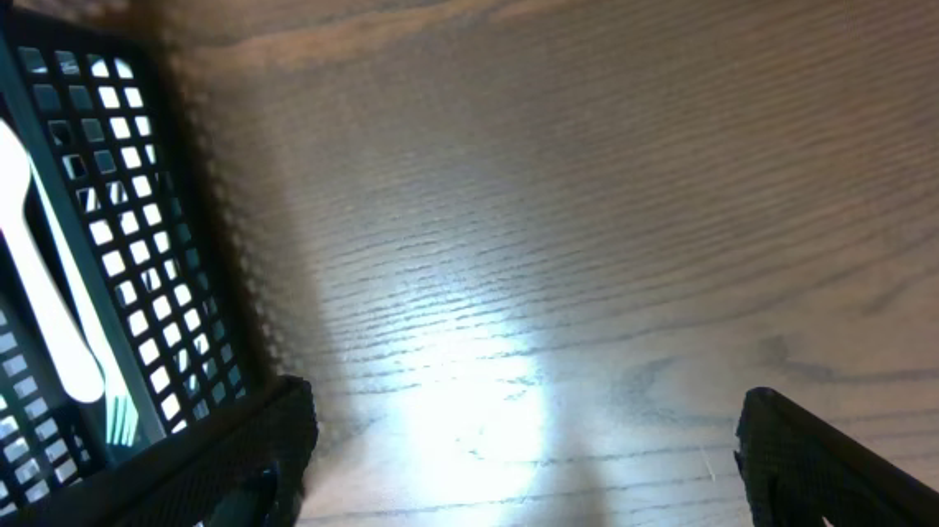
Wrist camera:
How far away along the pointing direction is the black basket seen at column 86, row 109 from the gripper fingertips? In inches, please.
Close to 4.8 inches.
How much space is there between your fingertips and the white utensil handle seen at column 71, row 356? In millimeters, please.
About 289 millimeters from the white utensil handle seen at column 71, row 356.
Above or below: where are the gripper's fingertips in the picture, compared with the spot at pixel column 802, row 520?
In the picture, the gripper's fingertips are above the spot at pixel column 802, row 520.
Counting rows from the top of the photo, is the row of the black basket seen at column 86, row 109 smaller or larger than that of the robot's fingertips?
The row number is smaller for the black basket seen at column 86, row 109.
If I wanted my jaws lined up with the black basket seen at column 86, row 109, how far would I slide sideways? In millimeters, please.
162 millimeters left, roughly.
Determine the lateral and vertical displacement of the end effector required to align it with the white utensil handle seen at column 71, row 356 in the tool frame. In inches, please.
The sideways and vertical offset from the gripper's axis to the white utensil handle seen at column 71, row 356 is 9.1 inches left and 3.9 inches down.
